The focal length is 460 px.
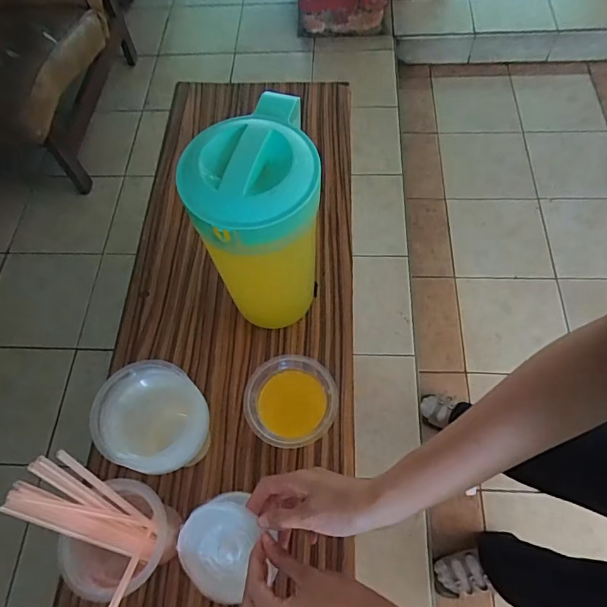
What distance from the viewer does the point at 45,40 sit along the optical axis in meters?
1.175

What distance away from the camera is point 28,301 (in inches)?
46.84

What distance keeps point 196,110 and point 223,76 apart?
1.056 m

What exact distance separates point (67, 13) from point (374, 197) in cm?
96.4

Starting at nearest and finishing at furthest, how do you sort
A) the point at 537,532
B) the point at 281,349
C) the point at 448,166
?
1. the point at 281,349
2. the point at 537,532
3. the point at 448,166

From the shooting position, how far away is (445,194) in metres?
1.481

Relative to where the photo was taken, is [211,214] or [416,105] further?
[416,105]

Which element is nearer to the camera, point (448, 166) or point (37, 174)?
point (37, 174)

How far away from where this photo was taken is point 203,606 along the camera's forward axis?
44.9cm

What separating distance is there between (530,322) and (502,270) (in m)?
0.173

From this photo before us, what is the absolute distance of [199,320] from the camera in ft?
1.912

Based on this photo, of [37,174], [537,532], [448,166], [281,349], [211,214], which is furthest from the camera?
[448,166]

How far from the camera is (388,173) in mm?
1428

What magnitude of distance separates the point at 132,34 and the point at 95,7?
0.264 m

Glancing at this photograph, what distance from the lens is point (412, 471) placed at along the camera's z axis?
36.1 cm

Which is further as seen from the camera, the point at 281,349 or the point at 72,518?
the point at 281,349

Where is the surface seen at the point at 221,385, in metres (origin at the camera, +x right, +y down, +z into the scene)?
(-0.099, 0.099, 0.559)

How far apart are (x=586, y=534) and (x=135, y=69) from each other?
191.1cm

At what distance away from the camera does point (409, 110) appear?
5.411 ft

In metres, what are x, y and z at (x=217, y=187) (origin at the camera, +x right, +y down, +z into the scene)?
(-0.069, -0.093, 0.369)

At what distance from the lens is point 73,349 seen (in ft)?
3.946

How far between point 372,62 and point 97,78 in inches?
37.07

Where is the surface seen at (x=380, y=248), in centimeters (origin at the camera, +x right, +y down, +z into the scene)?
(21.6, -15.4, 129.7)
